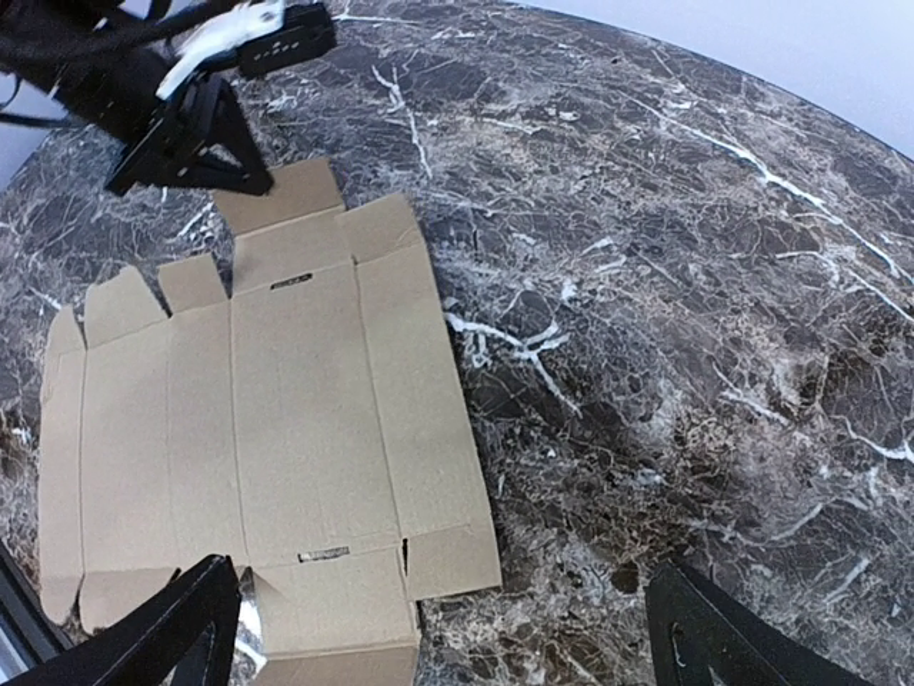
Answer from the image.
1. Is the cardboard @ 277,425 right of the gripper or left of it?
Left.
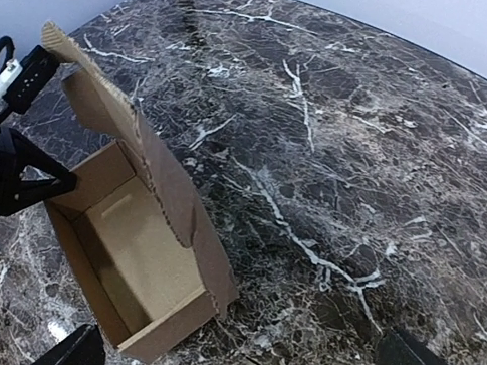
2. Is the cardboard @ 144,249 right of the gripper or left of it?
Left.
